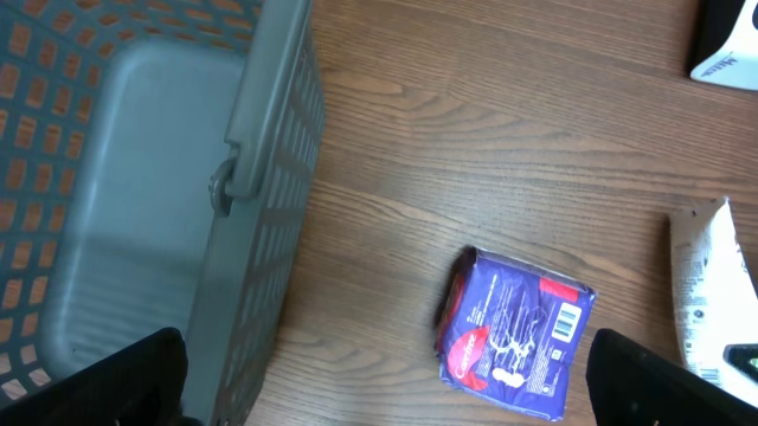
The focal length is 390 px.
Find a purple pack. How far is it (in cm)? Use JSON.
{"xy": [519, 308], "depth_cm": 34.9}
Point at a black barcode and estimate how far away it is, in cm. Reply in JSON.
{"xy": [570, 312], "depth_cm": 34.9}
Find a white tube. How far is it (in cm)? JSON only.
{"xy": [714, 294], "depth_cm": 33.7}
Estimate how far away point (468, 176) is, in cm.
41.2
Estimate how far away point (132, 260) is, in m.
0.41
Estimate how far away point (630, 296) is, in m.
0.40
